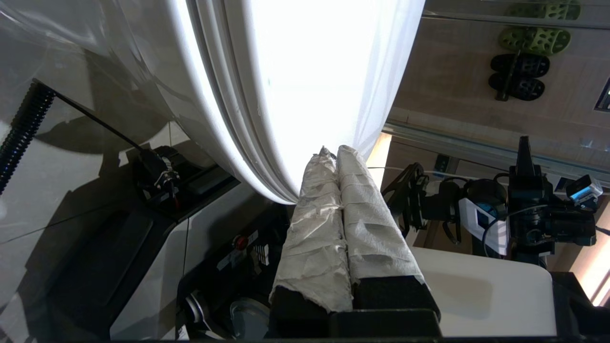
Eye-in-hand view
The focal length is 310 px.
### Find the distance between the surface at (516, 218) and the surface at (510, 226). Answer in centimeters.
~2.0 cm.

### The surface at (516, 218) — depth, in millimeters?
~559 mm.

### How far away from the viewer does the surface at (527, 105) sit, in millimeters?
~1356 mm.

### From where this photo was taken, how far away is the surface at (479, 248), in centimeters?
~60.7 cm.

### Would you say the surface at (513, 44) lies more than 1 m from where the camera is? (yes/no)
Yes.

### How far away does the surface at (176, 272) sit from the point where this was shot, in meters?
~0.439 m.

